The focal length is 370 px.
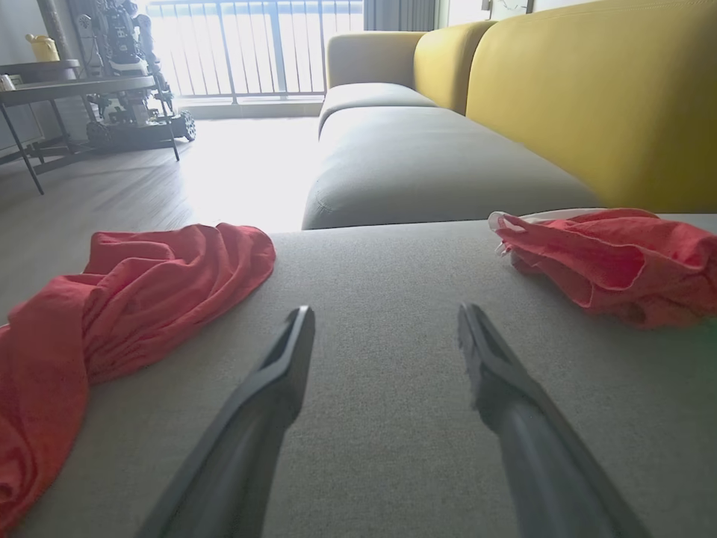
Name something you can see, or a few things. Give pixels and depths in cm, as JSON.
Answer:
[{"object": "yellow backrest", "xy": [653, 96], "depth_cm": 58.6}]

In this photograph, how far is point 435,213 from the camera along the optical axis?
66.0 cm

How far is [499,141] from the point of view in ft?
3.157

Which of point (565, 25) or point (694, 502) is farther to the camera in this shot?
point (565, 25)

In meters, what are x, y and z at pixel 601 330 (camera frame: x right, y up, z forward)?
(0.186, -0.047, 0.263)

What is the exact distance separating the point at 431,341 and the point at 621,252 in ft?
0.468

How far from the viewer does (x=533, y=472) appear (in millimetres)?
58

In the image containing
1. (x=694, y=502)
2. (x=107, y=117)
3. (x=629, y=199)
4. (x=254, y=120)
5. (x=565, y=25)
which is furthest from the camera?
(x=254, y=120)

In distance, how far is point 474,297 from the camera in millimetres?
308

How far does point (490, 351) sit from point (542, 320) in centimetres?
22.8

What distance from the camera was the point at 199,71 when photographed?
12.036 ft

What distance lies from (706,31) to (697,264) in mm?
562

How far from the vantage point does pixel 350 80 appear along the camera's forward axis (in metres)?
2.696

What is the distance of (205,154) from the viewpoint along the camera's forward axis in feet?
8.122

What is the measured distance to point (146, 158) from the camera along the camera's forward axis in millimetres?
2421

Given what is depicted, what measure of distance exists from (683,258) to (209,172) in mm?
2215

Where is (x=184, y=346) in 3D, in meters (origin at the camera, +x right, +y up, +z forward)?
(-0.131, -0.059, 0.282)

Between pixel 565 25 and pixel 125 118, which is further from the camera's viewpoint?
pixel 125 118
